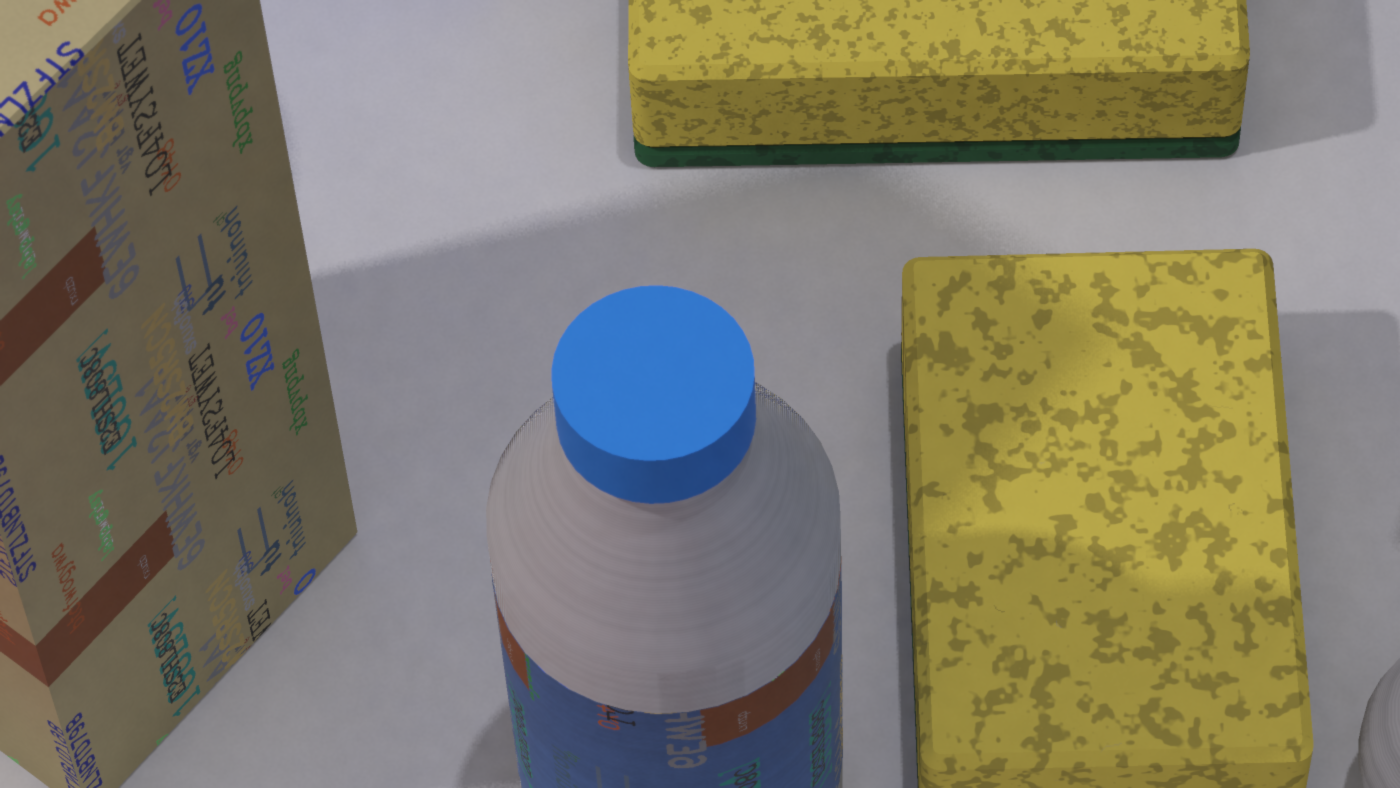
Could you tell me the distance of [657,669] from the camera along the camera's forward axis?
74.9 cm

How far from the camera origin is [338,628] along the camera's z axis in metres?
0.866

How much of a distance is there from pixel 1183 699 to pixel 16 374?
20.8cm

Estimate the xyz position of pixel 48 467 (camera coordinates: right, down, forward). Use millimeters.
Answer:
(-101, 11, 760)

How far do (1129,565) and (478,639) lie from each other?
11.7cm

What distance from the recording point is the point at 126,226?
2.419ft

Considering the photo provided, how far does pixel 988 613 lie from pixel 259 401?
0.418 ft

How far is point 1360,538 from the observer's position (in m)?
0.869

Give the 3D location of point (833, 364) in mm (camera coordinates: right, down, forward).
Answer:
(24, -5, 890)

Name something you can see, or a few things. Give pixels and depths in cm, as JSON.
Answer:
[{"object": "bottle", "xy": [667, 563], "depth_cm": 73.9}]

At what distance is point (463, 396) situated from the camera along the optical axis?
0.889 metres

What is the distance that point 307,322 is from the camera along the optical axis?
80.8 centimetres

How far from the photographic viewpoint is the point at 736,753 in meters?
0.778

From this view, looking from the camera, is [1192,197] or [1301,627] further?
[1192,197]

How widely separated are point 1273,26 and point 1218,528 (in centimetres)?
12.9

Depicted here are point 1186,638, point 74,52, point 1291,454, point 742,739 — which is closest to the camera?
point 74,52

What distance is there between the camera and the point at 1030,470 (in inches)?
33.16

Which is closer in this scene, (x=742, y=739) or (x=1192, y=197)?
(x=742, y=739)
